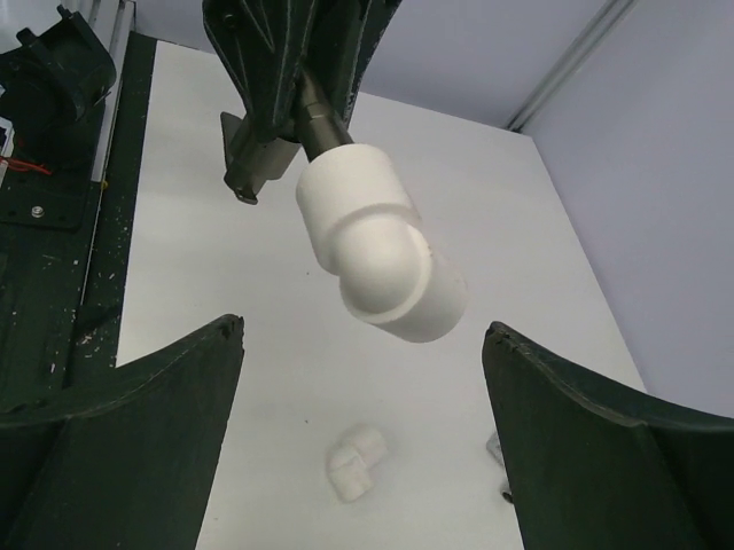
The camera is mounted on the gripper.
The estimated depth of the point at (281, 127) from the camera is 184 mm.
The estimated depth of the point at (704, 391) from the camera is 596 mm.
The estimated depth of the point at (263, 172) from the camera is 214 mm.
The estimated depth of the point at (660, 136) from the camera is 675 mm.
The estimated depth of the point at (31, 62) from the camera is 352 mm.
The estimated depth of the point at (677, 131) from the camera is 652 mm.
